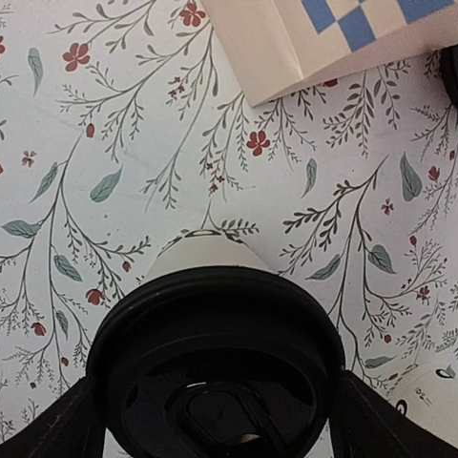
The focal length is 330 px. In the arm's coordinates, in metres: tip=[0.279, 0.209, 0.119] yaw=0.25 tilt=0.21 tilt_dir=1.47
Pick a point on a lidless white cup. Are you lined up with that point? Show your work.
Lidless white cup: at (429, 396)
Spot straight below the gripper: (215, 393)
Error right in the image ≈ 0.185 m
Error up in the image ≈ -0.120 m
Image right, in the arm's axes = (cos(yaw), sin(yaw)) = (cos(0.25), sin(0.25)) = (0.969, 0.247)
Image up, in the arm's axes = (-sin(yaw), cos(yaw)) = (-0.247, 0.969)
Move = error right * image right + error up * image up = 0.185 * (0.969, 0.247) + (-0.120) * (-0.247, 0.969) = (0.209, -0.071) m
Target = tip + move = (0.279, 0.209) + (0.209, -0.071) = (0.488, 0.138) m
Length of the move = sqrt(0.209^2 + (-0.071)^2) = 0.221 m
Lined up (within 0.02 m)? 0.221 >= 0.02, so no
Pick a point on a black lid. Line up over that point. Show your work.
Black lid: at (217, 362)
Spot straight below the gripper: (215, 393)
Error right in the image ≈ 0.000 m
Error up in the image ≈ 0.021 m
Image right, in the arm's axes = (cos(yaw), sin(yaw)) = (cos(0.25), sin(0.25)) = (0.969, 0.247)
Image up, in the arm's axes = (-sin(yaw), cos(yaw)) = (-0.247, 0.969)
Move = error right * image right + error up * image up = 0.000 * (0.969, 0.247) + 0.021 * (-0.247, 0.969) = (-0.005, 0.020) m
Target = tip + move = (0.279, 0.209) + (-0.005, 0.020) = (0.274, 0.229) m
Length of the move = sqrt((-0.005)^2 + 0.020^2) = 0.021 m
Lined up before moving (within 0.02 m)? 0.021 >= 0.02, so no
